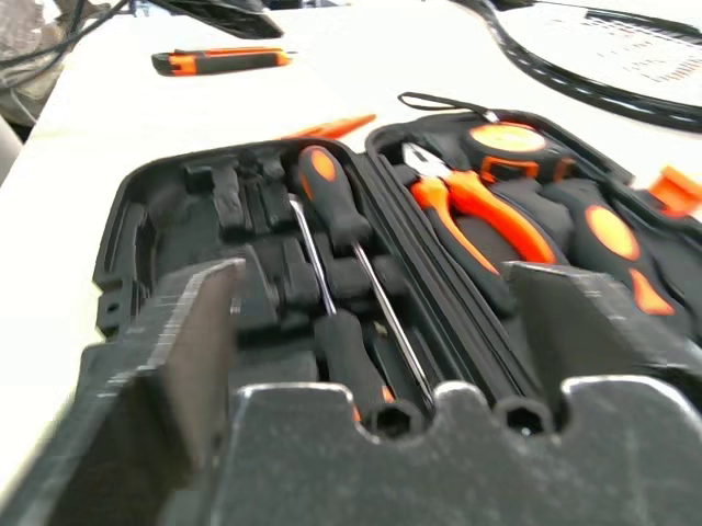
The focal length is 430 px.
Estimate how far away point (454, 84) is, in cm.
43.1
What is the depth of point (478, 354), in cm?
16.7
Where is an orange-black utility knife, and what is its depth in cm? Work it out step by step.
Location: (218, 61)
Opposite edges: (153, 65), (290, 58)
Size in pixels = sqrt((290 - 153)**2 + (65 - 58)**2) = 137 px
Real size ~ 14.1 cm
Depth = focal length * real size / size in pixels = 430 * 14.1 / 137 = 44.3 cm
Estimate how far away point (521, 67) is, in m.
0.453
